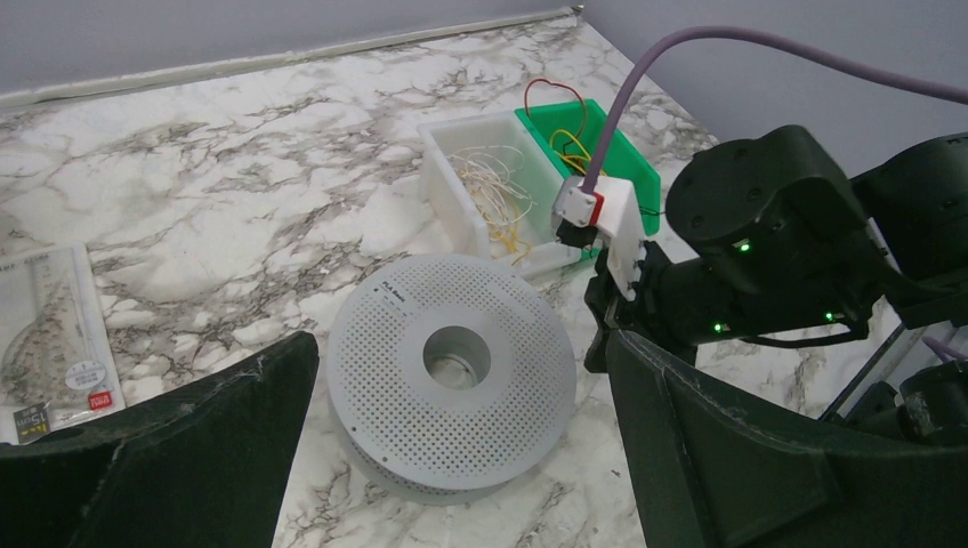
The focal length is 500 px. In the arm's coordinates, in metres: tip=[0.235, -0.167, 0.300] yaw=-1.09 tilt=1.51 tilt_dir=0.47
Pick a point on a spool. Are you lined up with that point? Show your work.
Spool: at (451, 371)
Where the gripper would land if it went straight down: (386, 523)
Offset right in the picture ≈ 0.041 m
Offset up in the picture ≈ 0.123 m
Picture right, in the arm's axes = (cos(yaw), sin(yaw)) = (cos(-1.09), sin(-1.09)) = (0.462, -0.887)
Picture up, in the arm's axes = (-sin(yaw), cos(yaw)) = (0.887, 0.462)
Move = offset right * picture right + offset up * picture up = 0.041 * (0.462, -0.887) + 0.123 * (0.887, 0.462) = (0.128, 0.020) m
New position = tip + move = (0.235, -0.167) + (0.128, 0.020) = (0.363, -0.147) m
Distance to move = sqrt(0.128^2 + 0.020^2) = 0.130 m
Lined up (within 0.02 m)? 0.130 >= 0.02, so no
